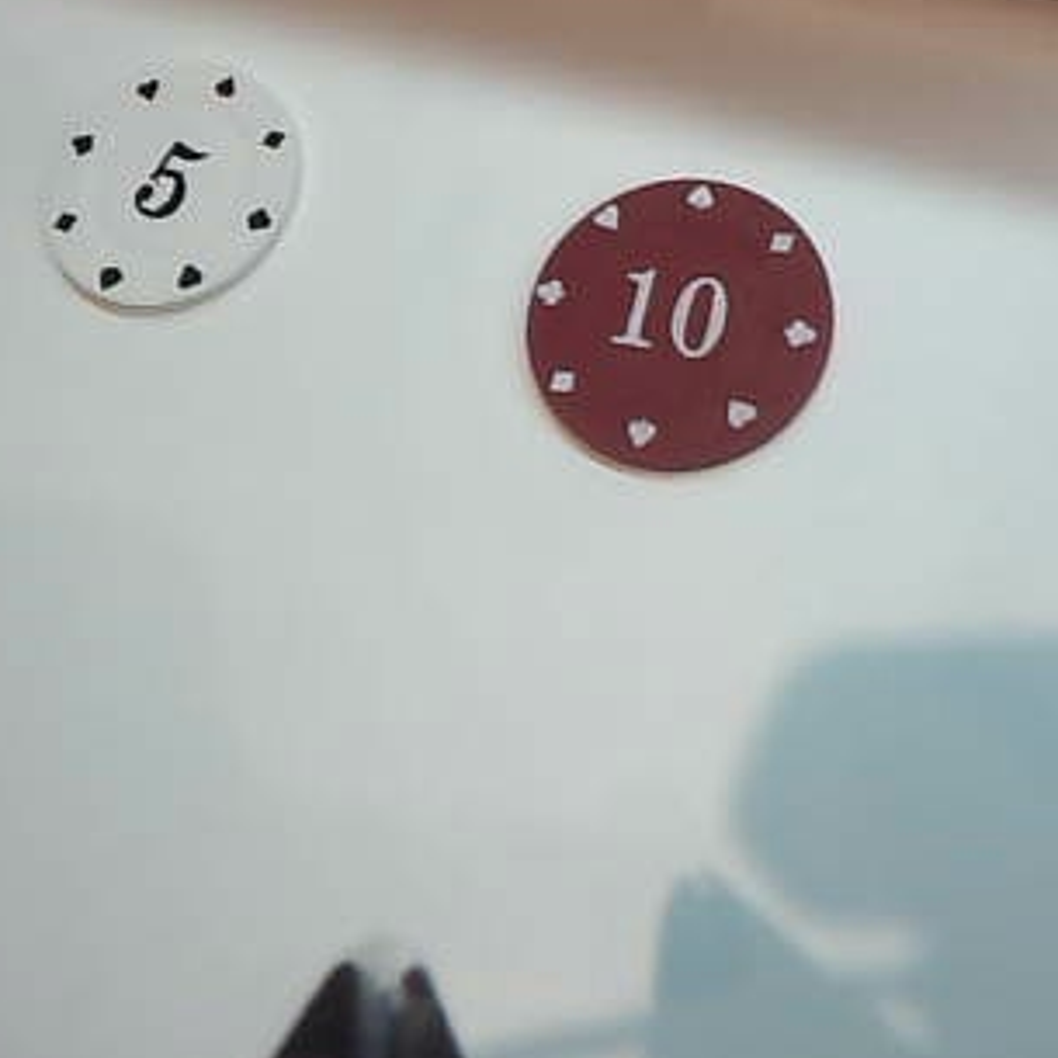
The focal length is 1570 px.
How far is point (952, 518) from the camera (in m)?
0.180
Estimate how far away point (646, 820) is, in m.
0.177
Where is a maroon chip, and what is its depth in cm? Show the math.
Location: (681, 306)
Edges: (529, 324), (830, 324)
Size in pixels = 830 − 529 = 301 px
True size ≈ 3.8 cm
Depth = focal length × true size ÷ size in pixels = 1570 × 3.8 ÷ 301 = 19.8 cm
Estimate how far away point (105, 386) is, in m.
0.216
